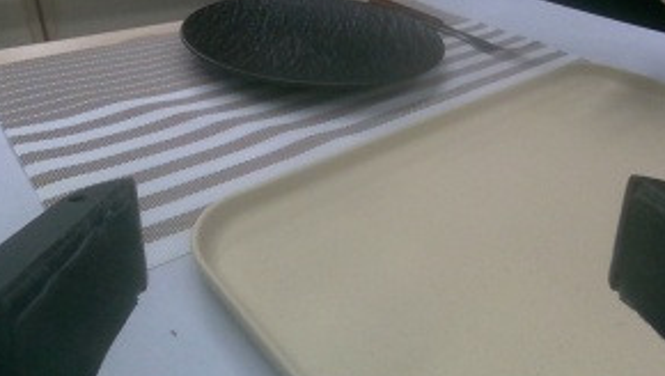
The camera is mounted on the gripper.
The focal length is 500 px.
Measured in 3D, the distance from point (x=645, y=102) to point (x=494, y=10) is 24.5 centimetres.
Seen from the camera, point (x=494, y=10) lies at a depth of 57.4 centimetres.
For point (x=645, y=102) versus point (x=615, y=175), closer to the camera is point (x=615, y=175).
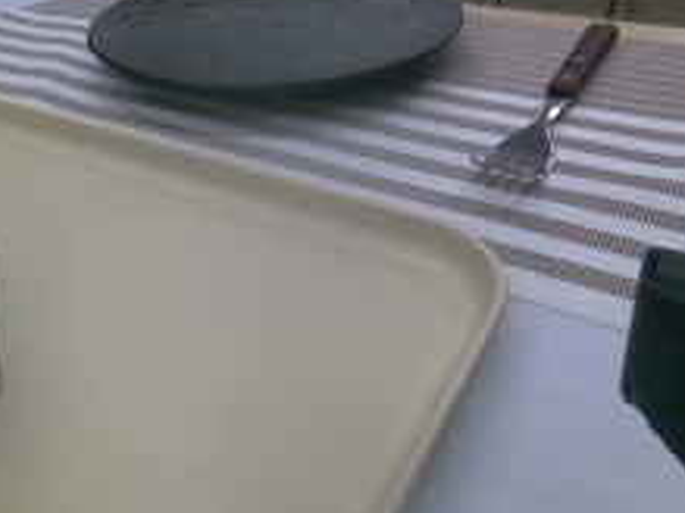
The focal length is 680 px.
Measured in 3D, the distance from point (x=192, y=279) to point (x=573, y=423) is 11.6 centimetres.
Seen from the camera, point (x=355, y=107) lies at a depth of 32.6 centimetres.
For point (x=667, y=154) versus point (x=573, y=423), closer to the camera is point (x=573, y=423).
